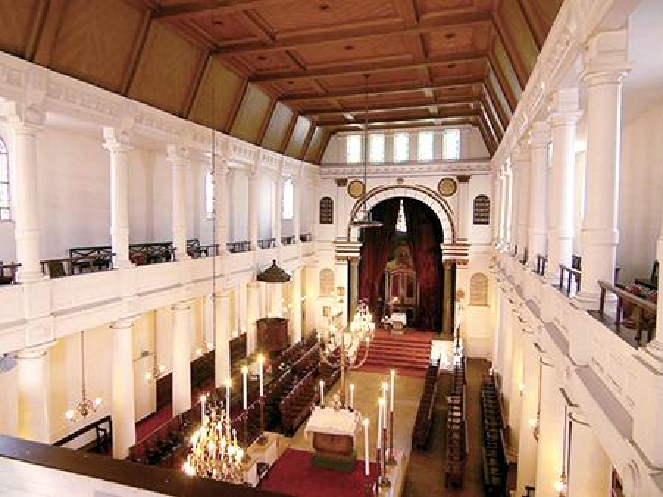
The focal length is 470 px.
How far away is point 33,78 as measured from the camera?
7.08 m

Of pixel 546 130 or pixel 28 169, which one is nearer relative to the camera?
pixel 28 169

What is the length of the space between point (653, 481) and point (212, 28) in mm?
9895

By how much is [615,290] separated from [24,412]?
8313mm

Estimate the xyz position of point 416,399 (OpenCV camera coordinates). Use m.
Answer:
(2.68, 4.77, 15.18)

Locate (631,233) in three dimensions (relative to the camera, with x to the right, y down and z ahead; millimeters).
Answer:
(6947, -360, 11468)

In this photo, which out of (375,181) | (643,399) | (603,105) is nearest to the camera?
(643,399)

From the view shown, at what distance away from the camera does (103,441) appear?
11262mm

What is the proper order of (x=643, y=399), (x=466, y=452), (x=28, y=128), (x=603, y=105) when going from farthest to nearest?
(x=466, y=452), (x=28, y=128), (x=603, y=105), (x=643, y=399)

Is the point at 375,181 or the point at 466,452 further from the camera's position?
the point at 375,181

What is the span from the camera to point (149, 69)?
9380mm

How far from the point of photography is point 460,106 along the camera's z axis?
1679 centimetres

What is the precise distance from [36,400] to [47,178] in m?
5.63

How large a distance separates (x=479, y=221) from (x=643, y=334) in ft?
53.4

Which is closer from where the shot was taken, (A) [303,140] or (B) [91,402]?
(B) [91,402]

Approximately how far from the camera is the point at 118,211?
9.26 meters

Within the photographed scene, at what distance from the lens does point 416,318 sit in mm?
21764

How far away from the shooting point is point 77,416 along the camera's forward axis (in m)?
11.0

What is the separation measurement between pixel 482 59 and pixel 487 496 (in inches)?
382

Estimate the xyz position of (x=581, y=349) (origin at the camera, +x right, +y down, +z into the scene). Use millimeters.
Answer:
(2638, 1068, 5194)

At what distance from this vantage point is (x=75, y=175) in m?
11.5

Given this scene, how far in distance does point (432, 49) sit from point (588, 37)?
713 cm

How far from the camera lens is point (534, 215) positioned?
8569 millimetres
